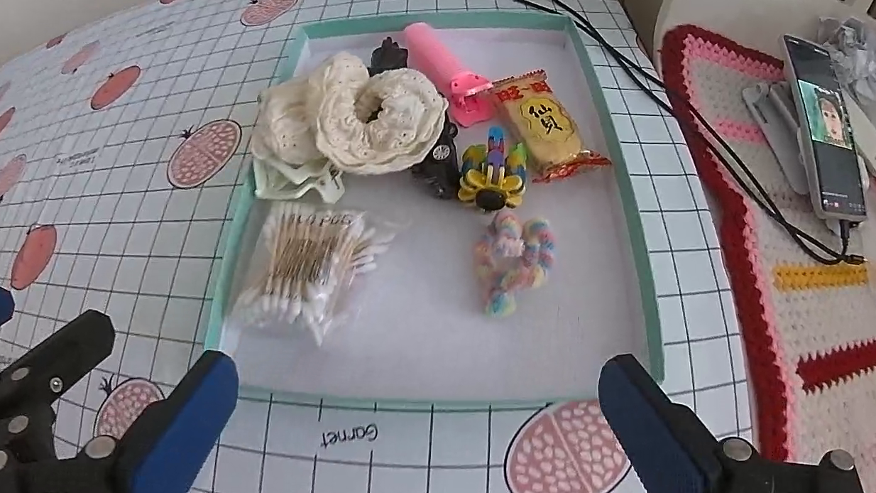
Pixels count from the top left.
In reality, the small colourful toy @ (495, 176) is 4 cm wide.
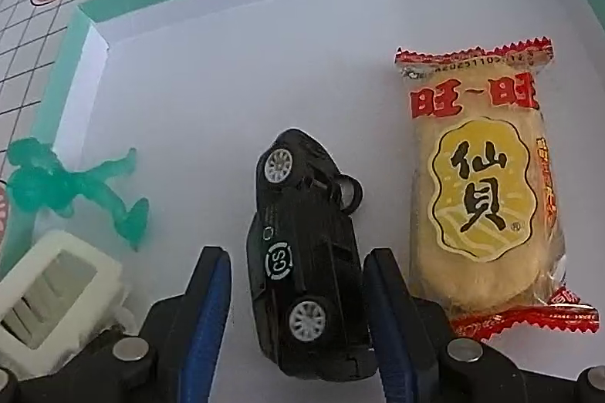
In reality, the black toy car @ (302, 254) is 3 cm wide.
